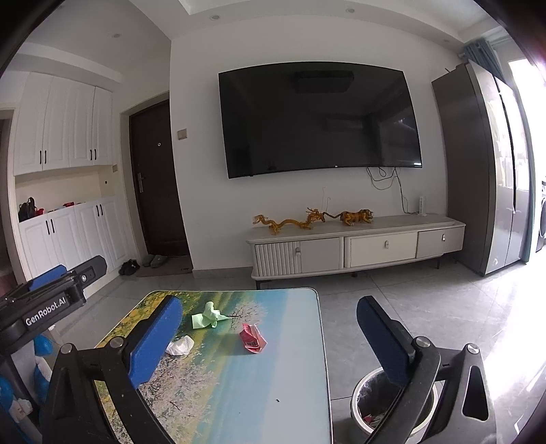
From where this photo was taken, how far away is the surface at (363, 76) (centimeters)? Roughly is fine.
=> 117
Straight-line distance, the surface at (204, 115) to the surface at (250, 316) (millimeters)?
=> 1588
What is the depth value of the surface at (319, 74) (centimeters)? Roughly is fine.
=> 120
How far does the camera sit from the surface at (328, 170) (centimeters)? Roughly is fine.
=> 148
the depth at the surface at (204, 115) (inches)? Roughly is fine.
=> 57
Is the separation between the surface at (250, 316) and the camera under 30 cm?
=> No
